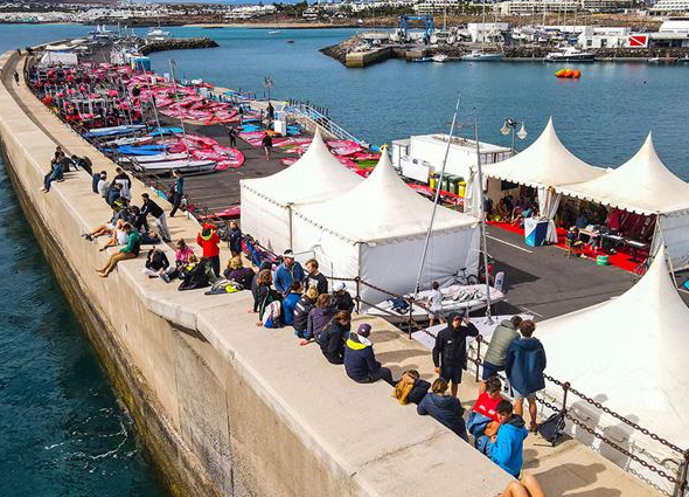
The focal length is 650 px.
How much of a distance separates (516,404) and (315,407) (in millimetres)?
3143

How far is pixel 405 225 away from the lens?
18570 millimetres

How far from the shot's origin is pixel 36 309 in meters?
25.6

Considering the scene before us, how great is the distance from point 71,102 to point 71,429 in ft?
127

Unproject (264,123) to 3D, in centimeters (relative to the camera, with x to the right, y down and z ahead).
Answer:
(-588, -919, 4740)

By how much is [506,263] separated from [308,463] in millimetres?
14467

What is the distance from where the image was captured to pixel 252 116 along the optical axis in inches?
2044

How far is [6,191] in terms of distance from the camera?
43.0 meters

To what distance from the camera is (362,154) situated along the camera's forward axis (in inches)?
1525

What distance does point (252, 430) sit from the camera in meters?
11.0

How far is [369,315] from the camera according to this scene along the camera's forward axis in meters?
16.3

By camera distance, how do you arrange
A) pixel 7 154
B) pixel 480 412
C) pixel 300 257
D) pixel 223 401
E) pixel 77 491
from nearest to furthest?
pixel 480 412
pixel 223 401
pixel 77 491
pixel 300 257
pixel 7 154

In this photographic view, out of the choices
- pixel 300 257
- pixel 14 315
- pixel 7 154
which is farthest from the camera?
pixel 7 154

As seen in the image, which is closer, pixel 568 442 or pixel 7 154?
pixel 568 442

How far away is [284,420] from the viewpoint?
970cm

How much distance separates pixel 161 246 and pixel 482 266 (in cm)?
999

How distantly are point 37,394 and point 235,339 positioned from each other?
1105cm

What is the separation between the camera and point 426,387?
31.7 feet

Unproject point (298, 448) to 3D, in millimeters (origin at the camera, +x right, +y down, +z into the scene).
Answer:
(-667, 2886, 9409)

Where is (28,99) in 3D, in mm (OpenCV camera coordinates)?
(-27618, -12977, 56567)

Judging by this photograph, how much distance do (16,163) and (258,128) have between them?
1634cm

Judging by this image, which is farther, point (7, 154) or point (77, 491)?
point (7, 154)
